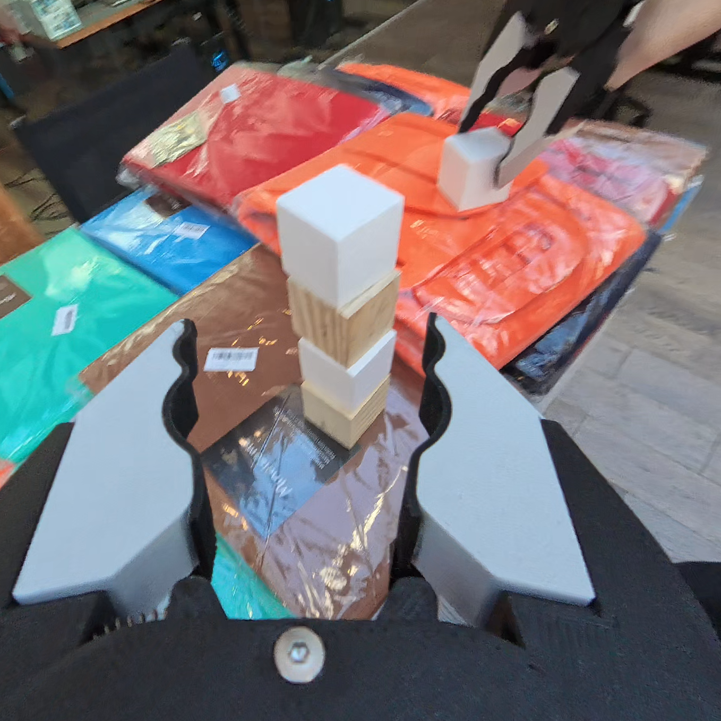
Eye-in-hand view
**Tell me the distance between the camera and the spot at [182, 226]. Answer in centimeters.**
Roughly 61.9 centimeters from the viewpoint.

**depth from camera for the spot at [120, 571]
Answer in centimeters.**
Maybe 5.9 centimeters.

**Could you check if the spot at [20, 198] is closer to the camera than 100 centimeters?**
No.

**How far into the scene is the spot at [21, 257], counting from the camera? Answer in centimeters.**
Close to 61.2 centimeters.

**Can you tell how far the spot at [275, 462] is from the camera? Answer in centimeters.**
It's about 34.6 centimeters away.

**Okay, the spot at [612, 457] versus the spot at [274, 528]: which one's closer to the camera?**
The spot at [274, 528], it seems.

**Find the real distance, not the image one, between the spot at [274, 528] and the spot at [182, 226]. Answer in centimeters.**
About 49.3 centimeters apart.

